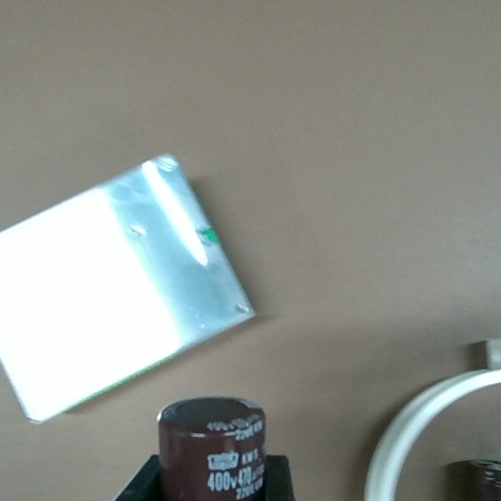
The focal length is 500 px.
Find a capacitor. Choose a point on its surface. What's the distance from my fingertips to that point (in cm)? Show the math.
Where the fingertips would meet: at (213, 500), depth ~ 16.4 cm
Capacitor: at (210, 493), depth ~ 12.7 cm
Forward = object depth - fingertip depth = 12.7 - 16.4 = -3.7 cm
Right of the fingertips ~ 0.2 cm
Down from the fingertips ~ -1.6 cm
Distance = sqrt(forward**2 + right**2 + down**2) = sqrt((-3.7)**2 + 0.2**2 + (-1.6)**2) = 4.0 cm
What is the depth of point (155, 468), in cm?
15.0
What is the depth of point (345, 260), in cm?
30.9
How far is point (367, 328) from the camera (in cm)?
30.7
